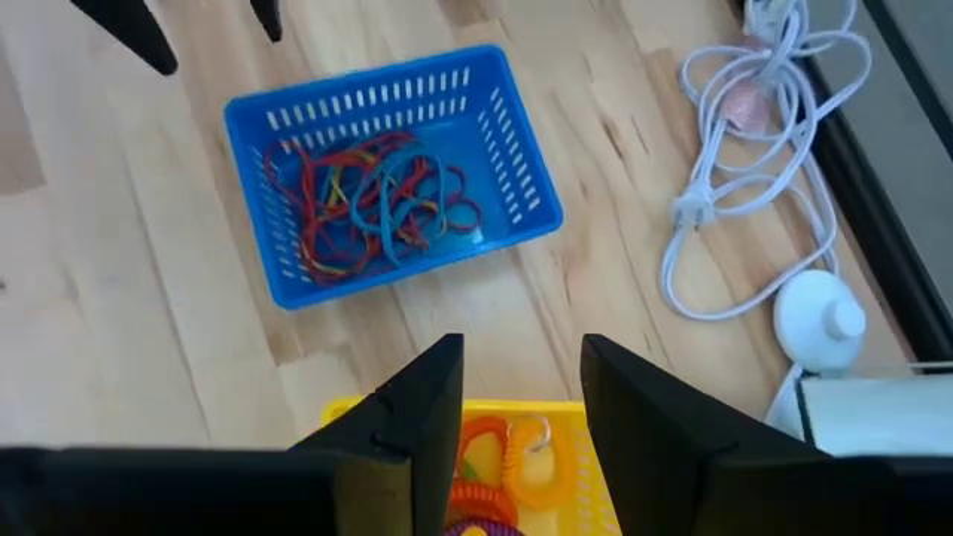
how much to move the arm left or right and up or down so it lines up with the blue bin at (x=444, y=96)
a. right by 0.031 m and down by 0.052 m b. left by 0.031 m and down by 0.052 m c. left by 0.031 m and up by 0.052 m d. right by 0.031 m and up by 0.052 m

c

Ignoring left-right and up-down, how far ahead of the fingers along the gripper's pointing direction is the blue bin?
a. 0.049 m b. 0.216 m c. 0.454 m d. 0.103 m

b

